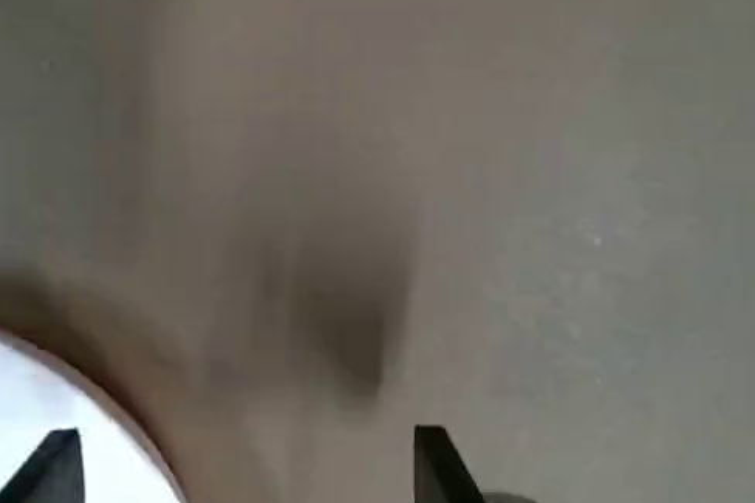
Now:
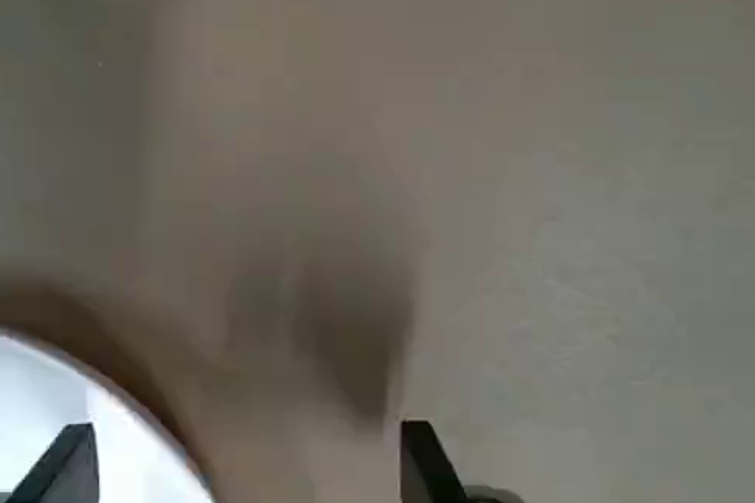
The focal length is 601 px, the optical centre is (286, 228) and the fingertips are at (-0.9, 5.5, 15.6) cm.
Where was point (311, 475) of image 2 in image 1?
[293, 468]
